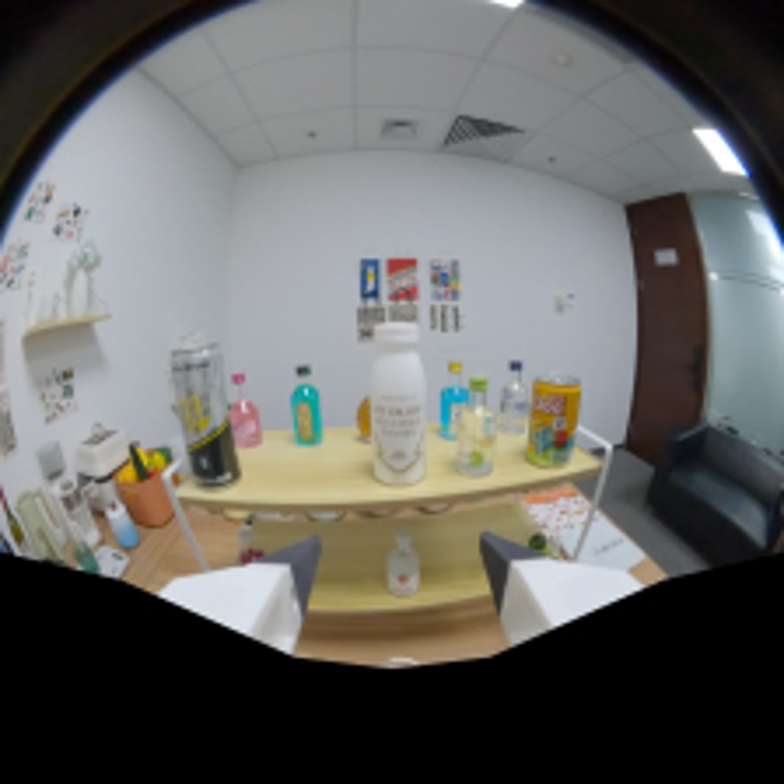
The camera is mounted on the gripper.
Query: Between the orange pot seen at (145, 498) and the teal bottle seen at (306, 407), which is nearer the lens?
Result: teal bottle
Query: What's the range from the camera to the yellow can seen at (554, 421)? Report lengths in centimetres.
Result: 27.7
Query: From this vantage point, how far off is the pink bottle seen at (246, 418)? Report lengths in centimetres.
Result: 36.7
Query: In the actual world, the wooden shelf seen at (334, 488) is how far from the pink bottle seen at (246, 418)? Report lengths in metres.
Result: 0.169
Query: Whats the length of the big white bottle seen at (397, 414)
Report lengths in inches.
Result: 5.8
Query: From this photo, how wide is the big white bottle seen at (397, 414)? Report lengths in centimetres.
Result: 4.6
